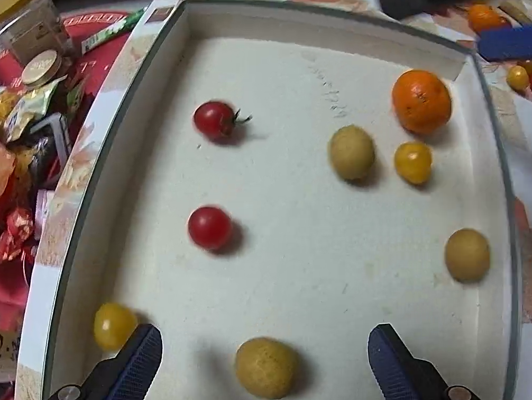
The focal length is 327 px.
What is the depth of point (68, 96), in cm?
28.8
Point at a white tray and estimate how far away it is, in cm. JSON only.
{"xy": [479, 154], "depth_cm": 16.5}
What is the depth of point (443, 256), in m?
0.158
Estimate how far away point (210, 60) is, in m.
0.197
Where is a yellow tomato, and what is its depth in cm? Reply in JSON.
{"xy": [113, 325], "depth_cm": 13.0}
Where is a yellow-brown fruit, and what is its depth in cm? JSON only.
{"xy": [266, 367], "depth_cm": 12.1}
